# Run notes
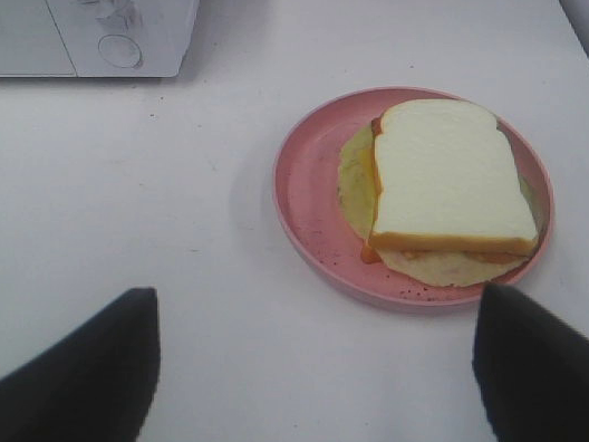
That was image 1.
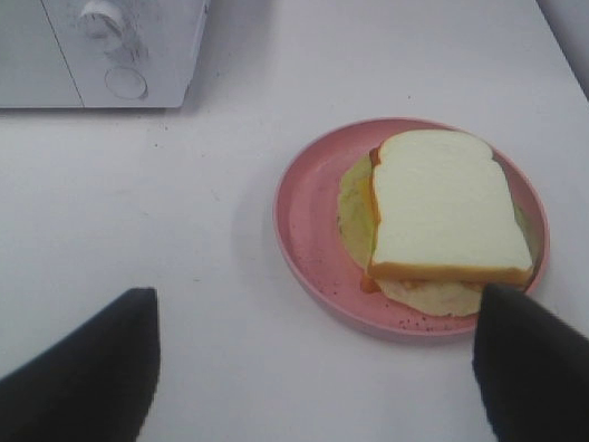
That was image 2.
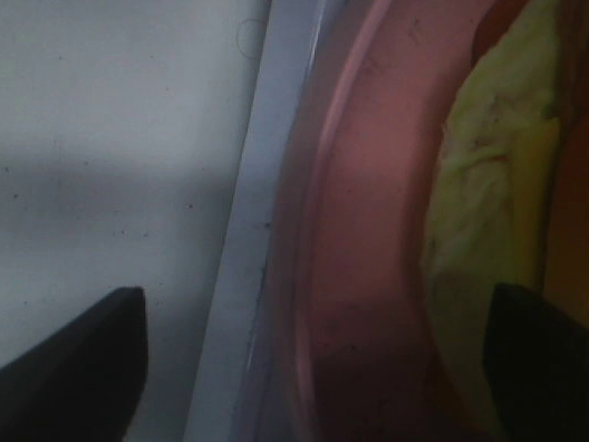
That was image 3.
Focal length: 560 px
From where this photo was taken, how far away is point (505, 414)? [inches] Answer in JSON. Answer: {"estimate_in": 4.5}
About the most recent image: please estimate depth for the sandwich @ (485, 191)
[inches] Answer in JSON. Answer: {"estimate_in": 5.9}
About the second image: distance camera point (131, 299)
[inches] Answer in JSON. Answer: {"estimate_in": 4.4}
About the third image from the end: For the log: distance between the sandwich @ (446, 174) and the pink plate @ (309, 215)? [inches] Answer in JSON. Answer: {"estimate_in": 4.3}
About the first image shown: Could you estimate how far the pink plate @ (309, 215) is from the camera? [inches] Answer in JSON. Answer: {"estimate_in": 16.9}
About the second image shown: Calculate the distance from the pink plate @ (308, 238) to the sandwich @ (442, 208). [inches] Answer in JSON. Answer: {"estimate_in": 4.3}
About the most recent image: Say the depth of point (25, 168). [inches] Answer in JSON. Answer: {"estimate_in": 6.6}
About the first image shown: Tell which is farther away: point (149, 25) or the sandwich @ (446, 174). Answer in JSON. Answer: {"estimate": "point (149, 25)"}
